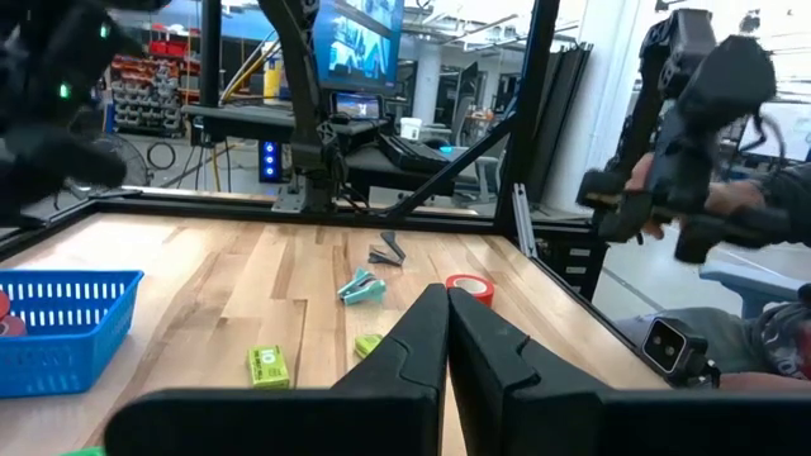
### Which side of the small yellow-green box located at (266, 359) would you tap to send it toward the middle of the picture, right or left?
left

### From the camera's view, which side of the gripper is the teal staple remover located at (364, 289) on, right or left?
left

